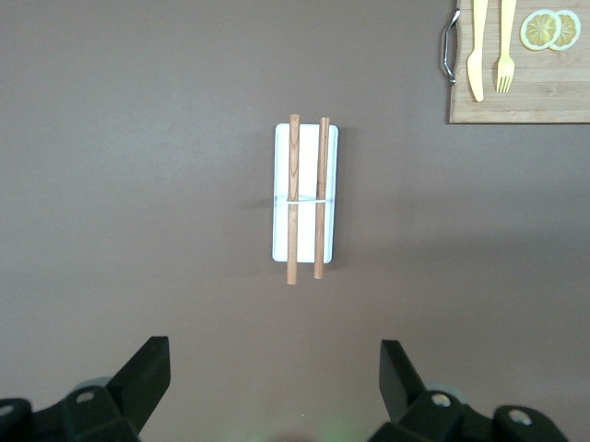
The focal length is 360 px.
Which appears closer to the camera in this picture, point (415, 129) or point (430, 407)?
point (430, 407)

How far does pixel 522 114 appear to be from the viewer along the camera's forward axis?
59.0 centimetres

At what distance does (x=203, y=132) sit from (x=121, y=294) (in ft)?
1.11

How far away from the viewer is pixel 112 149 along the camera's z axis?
62.0cm

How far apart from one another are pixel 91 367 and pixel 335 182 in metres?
0.59

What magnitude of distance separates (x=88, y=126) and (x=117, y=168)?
0.279 ft

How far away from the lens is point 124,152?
2.036 feet

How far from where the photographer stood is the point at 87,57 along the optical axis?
0.60 metres

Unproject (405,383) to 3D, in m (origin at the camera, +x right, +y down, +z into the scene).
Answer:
(0.035, 0.052, 0.116)

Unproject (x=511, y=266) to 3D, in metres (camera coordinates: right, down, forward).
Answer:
(0.387, 0.076, 0.644)

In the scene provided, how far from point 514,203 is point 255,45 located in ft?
1.72

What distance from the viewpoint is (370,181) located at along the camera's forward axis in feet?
2.04

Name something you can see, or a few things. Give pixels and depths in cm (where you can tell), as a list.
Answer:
- brown table (139,184): 63.0 cm
- flat white tray (331,197)
- wooden cutting board (544,87): 58.3 cm

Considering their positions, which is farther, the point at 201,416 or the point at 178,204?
the point at 201,416

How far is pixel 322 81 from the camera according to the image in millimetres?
596

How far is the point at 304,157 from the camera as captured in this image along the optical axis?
60.0 centimetres

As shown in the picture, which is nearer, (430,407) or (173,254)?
(430,407)

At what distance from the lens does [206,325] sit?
2.205ft
